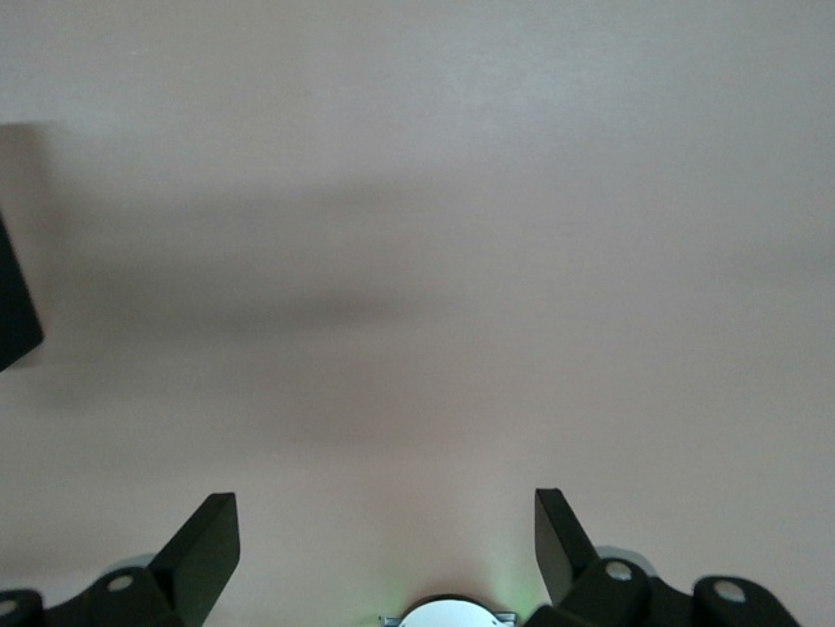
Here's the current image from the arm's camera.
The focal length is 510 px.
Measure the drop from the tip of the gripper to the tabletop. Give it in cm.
about 37.6 cm
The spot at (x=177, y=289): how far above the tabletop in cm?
about 0.0 cm
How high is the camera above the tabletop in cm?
about 50.9 cm
